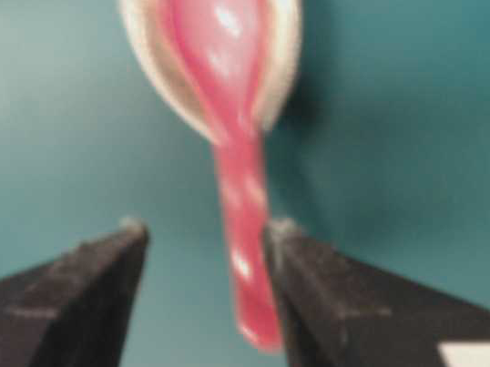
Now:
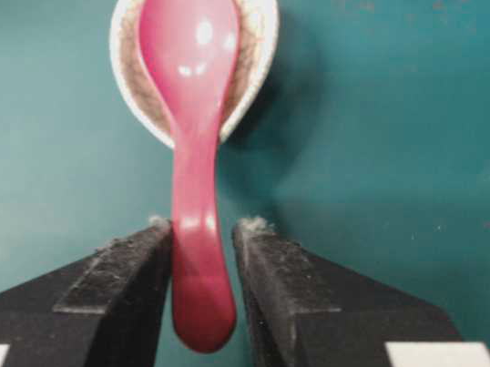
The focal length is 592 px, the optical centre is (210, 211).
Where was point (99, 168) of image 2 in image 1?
[134, 139]
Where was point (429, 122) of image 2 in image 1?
[439, 80]
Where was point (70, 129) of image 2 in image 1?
[96, 98]
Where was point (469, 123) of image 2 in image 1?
[476, 80]
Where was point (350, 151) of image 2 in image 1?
[368, 113]
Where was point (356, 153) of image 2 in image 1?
[374, 114]
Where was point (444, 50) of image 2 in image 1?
[453, 0]
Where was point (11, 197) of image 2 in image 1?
[54, 172]
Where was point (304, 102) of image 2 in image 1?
[322, 62]
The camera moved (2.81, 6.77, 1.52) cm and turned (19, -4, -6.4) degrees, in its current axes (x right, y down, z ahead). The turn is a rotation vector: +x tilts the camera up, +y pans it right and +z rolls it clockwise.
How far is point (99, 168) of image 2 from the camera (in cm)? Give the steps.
Same point in image 1: (134, 139)
Lens distortion: small
With the camera's turn undone = (134, 139) rotated by (-19, 4, 6.4) degrees = (173, 331)
Parallax in y = 331 - 168 = 163 px
Pixels from centre = 331 - 211 = 120 px
Depth = (focal length * move down - pixels from centre * move ahead) / parallax = (592 * 6.77 - 120 * 1.52) / 163 = (4007.84 - 182.4) / 163 = 3825.44 / 163 = 23.5 cm
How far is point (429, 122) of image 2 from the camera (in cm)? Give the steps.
Same point in image 1: (439, 80)
Lens distortion: small
With the camera's turn undone = (439, 80) rotated by (-19, 4, 6.4) degrees = (488, 307)
Parallax in y = 307 - 122 = 185 px
Pixels from centre = 307 - 211 = 96 px
Depth = (focal length * move down - pixels from centre * move ahead) / parallax = (592 * 6.77 - 96 * 1.52) / 185 = (4007.84 - 145.92) / 185 = 3861.92 / 185 = 20.9 cm
